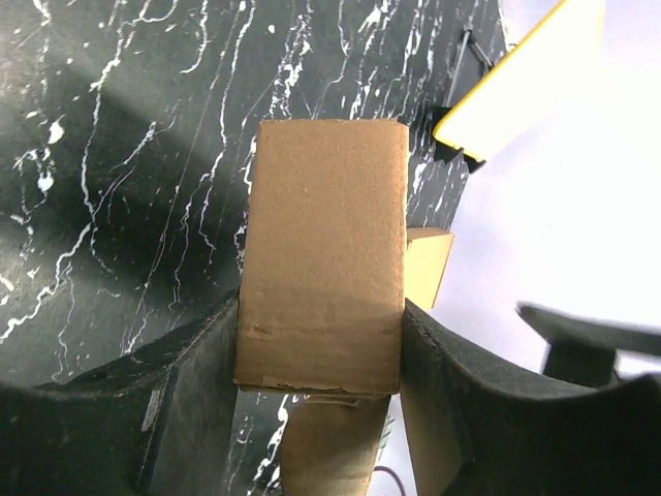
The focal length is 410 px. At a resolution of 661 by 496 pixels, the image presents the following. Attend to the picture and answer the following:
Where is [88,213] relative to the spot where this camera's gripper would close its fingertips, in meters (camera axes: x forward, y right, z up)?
(0.046, -0.113, 0.037)

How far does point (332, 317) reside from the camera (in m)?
0.124

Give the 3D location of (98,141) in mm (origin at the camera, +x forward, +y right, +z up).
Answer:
(189, -106, 52)

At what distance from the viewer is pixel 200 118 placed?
23.2cm

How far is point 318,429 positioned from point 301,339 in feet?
0.103

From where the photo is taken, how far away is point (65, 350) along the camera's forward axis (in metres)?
0.207

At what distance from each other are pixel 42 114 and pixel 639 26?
76.5 centimetres

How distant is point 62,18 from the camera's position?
163 mm

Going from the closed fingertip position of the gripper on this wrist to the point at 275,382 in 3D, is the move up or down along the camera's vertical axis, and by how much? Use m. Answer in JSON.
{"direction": "down", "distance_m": 0.021}

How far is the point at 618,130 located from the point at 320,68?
629 mm

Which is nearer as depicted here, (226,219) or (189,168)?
(189,168)

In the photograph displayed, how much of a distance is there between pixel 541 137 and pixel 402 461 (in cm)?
66.9

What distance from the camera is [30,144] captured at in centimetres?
16.7

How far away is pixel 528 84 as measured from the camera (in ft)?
1.625

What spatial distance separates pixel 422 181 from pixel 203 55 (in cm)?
38.9

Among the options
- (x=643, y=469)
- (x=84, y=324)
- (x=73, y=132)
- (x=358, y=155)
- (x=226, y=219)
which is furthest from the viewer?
(x=226, y=219)

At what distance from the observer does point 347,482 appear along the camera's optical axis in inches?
5.22

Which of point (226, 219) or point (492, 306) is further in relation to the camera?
point (492, 306)

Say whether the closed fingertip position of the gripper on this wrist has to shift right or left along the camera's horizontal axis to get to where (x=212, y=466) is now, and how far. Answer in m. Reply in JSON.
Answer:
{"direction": "left", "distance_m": 0.026}

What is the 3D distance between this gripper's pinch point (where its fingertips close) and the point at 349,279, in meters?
0.027

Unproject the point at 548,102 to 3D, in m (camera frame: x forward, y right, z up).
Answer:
(0.607, 0.342, 0.224)

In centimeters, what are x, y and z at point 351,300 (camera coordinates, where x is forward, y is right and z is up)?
(12.5, 0.9, -1.5)

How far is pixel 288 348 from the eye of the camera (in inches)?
4.83

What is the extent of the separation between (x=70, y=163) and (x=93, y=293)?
68 millimetres

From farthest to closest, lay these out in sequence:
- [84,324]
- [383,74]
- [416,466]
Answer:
[383,74]
[84,324]
[416,466]

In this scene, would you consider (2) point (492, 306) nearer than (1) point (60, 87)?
No

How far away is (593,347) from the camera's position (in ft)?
1.046
